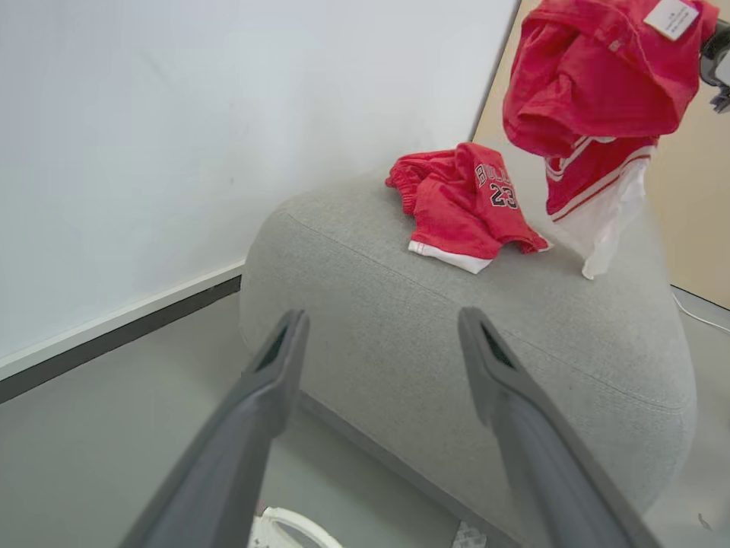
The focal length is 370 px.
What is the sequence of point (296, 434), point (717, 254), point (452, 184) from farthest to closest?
point (717, 254) > point (296, 434) > point (452, 184)

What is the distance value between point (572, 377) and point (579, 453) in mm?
331

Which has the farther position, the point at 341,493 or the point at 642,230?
the point at 642,230

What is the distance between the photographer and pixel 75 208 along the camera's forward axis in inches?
19.20

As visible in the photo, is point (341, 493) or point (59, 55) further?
point (341, 493)

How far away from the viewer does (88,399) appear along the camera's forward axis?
21.24 inches

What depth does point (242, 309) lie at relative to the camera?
538 mm

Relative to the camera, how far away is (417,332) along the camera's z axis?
0.391 meters

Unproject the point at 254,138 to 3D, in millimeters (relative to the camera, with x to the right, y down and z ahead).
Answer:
(-199, -244, 684)

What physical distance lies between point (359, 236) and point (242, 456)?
383 millimetres

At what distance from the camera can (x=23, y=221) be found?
44.5 cm

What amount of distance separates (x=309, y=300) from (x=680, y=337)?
441mm

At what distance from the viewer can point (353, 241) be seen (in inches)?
17.18

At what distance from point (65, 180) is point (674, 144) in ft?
5.314

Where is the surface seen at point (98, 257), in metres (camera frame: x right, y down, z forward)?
(-0.387, -0.024, 0.542)

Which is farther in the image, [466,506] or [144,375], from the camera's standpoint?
[144,375]

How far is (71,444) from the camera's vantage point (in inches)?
18.96

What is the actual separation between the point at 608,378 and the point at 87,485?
0.611 m

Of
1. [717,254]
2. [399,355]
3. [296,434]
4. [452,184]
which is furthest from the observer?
[717,254]

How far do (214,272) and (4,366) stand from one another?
349 millimetres

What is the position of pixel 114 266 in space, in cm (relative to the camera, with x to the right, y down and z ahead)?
(-38.2, -1.1, 56.9)

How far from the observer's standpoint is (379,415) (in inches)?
17.48

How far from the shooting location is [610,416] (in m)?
0.327
